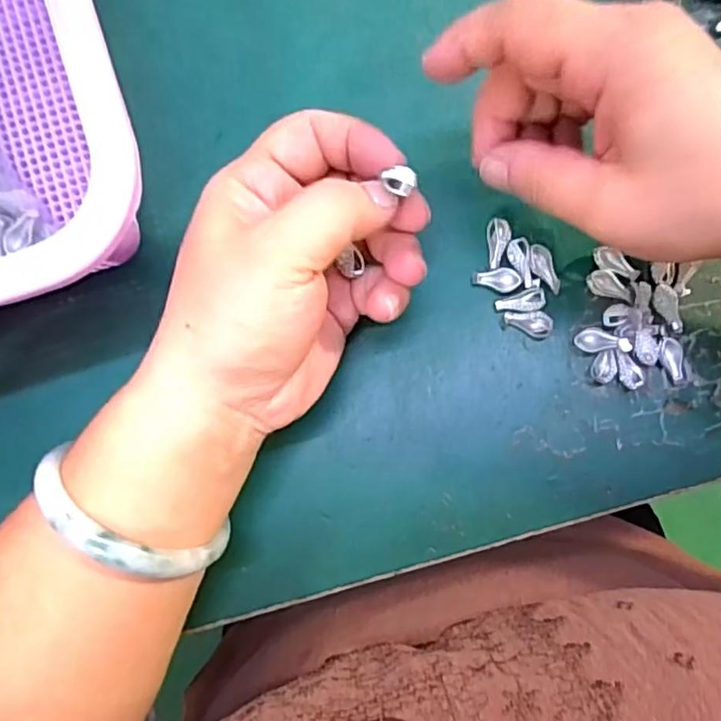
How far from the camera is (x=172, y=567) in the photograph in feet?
0.695

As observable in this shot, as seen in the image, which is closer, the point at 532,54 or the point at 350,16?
the point at 532,54

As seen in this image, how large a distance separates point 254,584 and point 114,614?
6.2 cm

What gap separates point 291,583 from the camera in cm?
25.9

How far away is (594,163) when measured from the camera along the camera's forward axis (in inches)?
7.85

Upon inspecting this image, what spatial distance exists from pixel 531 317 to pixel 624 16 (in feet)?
0.379

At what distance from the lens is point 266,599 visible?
25.8 cm

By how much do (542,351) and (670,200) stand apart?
9.6cm

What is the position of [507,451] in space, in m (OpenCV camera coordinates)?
(0.064, 0.040, 0.259)

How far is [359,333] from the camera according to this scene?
0.272 m

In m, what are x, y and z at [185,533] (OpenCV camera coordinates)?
(-0.060, 0.061, 0.219)

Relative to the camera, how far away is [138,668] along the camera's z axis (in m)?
0.227

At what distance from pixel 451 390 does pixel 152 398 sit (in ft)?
0.395

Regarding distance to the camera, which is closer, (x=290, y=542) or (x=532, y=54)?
(x=532, y=54)

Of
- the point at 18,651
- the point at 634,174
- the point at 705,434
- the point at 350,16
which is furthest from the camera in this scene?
the point at 350,16

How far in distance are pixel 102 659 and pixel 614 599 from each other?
181 mm

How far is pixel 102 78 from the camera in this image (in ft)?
0.687

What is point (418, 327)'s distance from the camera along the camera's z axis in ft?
0.888

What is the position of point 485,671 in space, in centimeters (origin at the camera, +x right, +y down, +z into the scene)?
(4.1, 10.2, 19.0)

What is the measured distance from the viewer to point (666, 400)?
0.833 ft

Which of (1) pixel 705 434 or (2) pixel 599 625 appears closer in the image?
(2) pixel 599 625

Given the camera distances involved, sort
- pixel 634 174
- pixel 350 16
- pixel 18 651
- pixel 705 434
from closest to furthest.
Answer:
pixel 634 174, pixel 18 651, pixel 705 434, pixel 350 16

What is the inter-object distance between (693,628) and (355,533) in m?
0.135
